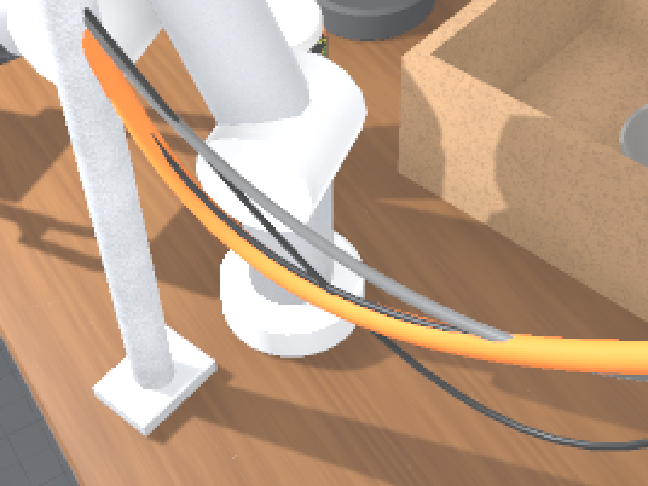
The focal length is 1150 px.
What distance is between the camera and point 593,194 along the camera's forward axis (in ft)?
2.586

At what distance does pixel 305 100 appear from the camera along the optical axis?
0.688 m

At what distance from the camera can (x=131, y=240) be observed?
0.663 metres

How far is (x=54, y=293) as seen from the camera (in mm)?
855

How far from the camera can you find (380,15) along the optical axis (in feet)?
3.304

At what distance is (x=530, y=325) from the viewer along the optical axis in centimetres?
83.0

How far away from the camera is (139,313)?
0.714 metres

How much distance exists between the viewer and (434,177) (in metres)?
0.899

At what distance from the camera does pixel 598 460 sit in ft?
2.499
